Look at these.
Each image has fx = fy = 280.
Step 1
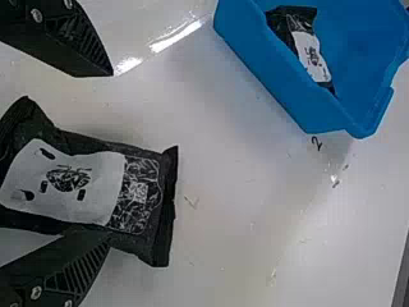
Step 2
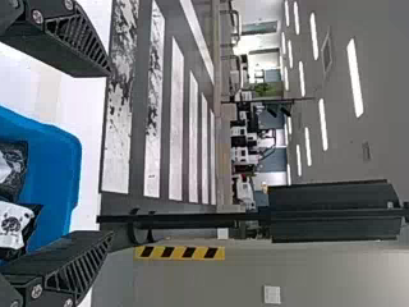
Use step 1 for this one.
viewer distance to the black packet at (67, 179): 18 cm
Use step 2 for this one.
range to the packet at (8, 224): 37 cm
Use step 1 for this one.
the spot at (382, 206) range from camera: 37 cm
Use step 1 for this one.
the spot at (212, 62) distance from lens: 32 cm
